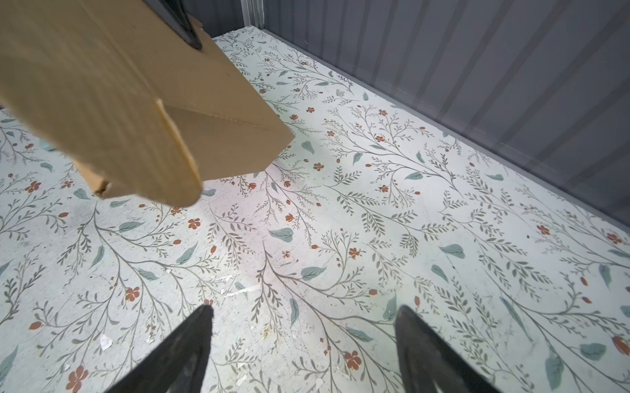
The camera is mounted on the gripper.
How far left/right must the TCP travel to sit in line with the box @ (102,85)? Roughly is fine.

For the box @ (102,85): 6 cm left.

I'm the arm. In my wrist camera, how far is the box @ (102,85) above or below where I'm pointing? Roughly is fine.

Estimate: 9 cm up.

